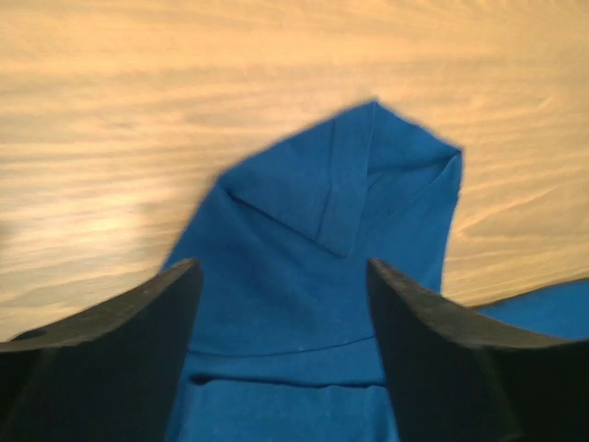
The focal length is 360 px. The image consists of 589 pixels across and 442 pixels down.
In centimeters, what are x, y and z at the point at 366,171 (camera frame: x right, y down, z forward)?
(4.6, -3.6, 23.7)

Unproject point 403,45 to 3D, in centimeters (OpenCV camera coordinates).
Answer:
(7.3, -12.4, 24.5)

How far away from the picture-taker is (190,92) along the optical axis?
21.0 cm

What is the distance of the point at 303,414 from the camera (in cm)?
24.3

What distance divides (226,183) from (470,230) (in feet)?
0.607

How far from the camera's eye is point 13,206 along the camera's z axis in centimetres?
19.0

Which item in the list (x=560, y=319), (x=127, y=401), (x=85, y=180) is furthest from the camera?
(x=560, y=319)

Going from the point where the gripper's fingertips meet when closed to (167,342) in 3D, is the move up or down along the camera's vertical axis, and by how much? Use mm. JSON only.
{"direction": "down", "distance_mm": 20}

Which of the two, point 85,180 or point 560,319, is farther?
point 560,319

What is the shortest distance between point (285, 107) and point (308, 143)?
0.027 m

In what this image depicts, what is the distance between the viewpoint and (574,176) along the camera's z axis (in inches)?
11.65

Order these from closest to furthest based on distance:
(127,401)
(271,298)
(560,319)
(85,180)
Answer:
(127,401) < (85,180) < (271,298) < (560,319)

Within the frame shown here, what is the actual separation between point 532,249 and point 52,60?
35.3 centimetres

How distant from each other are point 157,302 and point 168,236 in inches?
4.53

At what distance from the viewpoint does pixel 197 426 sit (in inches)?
8.86

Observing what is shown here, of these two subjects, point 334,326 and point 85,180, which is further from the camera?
point 334,326

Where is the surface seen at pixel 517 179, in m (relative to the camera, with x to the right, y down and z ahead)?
(0.173, -0.037, 0.280)

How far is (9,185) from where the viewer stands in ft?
0.620

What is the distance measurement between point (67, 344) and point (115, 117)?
0.169 metres

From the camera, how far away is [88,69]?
0.195 m

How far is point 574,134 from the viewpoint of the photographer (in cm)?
29.2

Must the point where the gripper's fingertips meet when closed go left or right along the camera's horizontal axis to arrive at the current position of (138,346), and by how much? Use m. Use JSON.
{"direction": "left", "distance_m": 0.035}

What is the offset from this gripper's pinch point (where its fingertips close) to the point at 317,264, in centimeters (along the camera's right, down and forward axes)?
(1.9, 0.9, 8.8)

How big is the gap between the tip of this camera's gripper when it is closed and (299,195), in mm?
86

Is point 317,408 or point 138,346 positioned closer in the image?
point 138,346

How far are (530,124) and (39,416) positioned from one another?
335 mm

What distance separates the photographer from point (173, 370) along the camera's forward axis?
118 mm
